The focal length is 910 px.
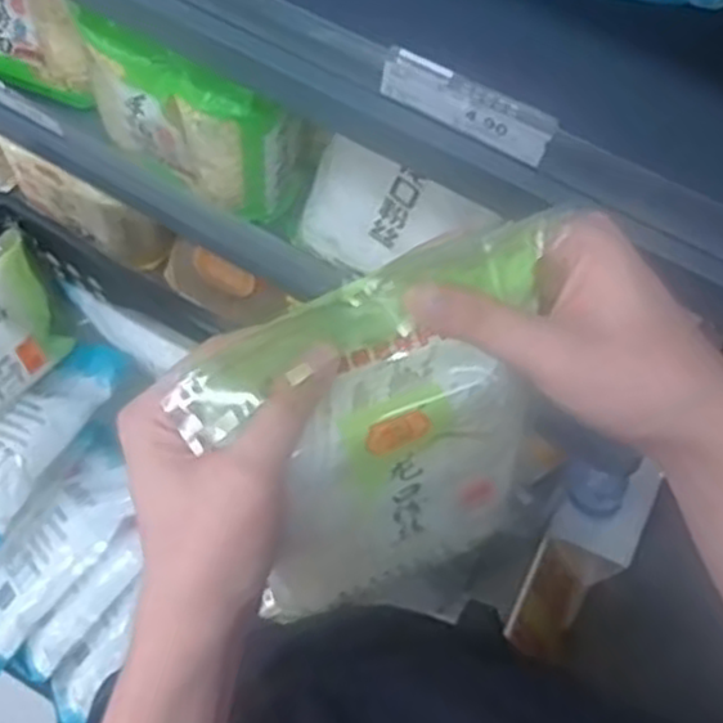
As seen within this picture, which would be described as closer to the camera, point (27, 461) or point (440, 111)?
point (440, 111)

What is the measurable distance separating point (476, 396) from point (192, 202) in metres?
0.530

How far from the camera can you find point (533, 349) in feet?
1.159

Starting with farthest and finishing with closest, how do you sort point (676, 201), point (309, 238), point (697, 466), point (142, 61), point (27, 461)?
point (27, 461) > point (309, 238) > point (142, 61) > point (676, 201) > point (697, 466)

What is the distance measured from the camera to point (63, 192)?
3.428ft

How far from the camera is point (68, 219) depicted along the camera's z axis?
1.099 metres

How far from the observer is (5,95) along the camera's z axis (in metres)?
0.848

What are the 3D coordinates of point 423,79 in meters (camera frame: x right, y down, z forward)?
(0.035, -0.162, 0.516)

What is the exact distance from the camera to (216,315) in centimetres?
115.3

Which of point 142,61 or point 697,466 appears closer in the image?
point 697,466

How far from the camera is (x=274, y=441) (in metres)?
0.355

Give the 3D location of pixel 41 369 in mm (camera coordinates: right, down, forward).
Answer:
(-355, 9, 976)

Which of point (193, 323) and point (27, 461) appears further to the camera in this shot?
point (193, 323)

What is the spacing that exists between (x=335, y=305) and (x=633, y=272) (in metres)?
0.114

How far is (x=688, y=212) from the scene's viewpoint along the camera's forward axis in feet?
1.742

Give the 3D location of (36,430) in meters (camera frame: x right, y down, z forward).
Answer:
(-0.347, 0.074, 0.944)

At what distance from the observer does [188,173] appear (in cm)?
80.1

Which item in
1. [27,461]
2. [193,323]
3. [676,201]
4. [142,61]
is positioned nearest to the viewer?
[676,201]

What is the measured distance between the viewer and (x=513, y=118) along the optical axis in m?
0.512

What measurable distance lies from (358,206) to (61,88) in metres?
0.332

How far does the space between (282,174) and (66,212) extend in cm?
42.8

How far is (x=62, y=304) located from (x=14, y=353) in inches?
4.74

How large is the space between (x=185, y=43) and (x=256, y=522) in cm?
35.5
